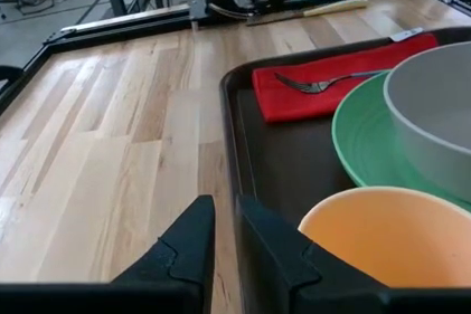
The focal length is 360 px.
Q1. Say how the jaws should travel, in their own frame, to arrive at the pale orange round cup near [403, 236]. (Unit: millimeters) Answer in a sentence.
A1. In the end effector's own frame, reaching the pale orange round cup near [403, 236] takes a move of 97 millimeters to the right, 49 millimeters down and 64 millimeters forward.

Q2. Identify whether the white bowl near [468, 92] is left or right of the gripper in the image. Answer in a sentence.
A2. To center on the white bowl near [468, 92], the arm must translate right.

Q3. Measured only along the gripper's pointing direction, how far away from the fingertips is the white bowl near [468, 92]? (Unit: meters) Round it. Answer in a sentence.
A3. The approach depth from the fingertips to the white bowl near [468, 92] is about 0.22 meters.

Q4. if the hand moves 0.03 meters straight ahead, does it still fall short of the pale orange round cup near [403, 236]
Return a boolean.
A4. true

